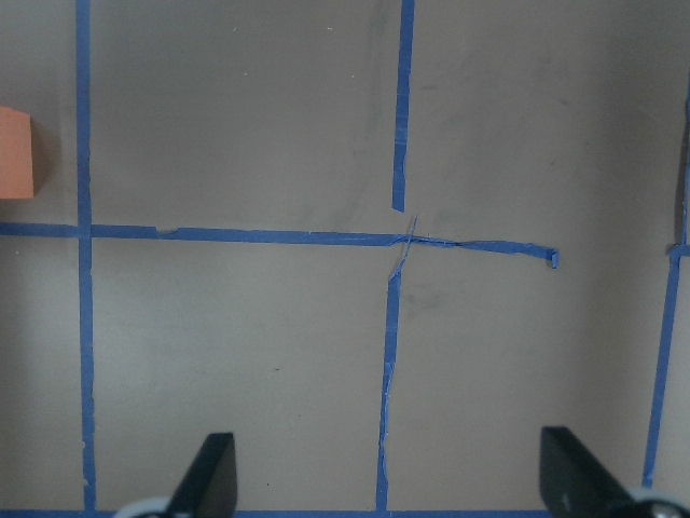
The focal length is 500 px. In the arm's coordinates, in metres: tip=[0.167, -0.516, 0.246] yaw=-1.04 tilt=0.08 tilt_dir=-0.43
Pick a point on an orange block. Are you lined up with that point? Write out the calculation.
Orange block: at (15, 123)
Where the gripper would land: (344, 314)
Offset right in the picture ≈ -0.236 m
Offset up in the picture ≈ 0.153 m
Picture right, in the arm's axes = (cos(yaw), sin(yaw)) = (cos(-1.04), sin(-1.04)) = (0.506, -0.862)
Picture up, in the arm's axes = (-sin(yaw), cos(yaw)) = (0.862, 0.506)
Move = offset right × picture right + offset up × picture up = -0.236 × (0.506, -0.862) + 0.153 × (0.862, 0.506) = (0.012, 0.281) m
Goal = tip + move = (0.167, -0.516) + (0.012, 0.281) = (0.179, -0.235) m
Length of the move = √(0.012² + 0.281²) = 0.281 m
Lined up (within 0.02 m)? 0.281 ≥ 0.02, so no
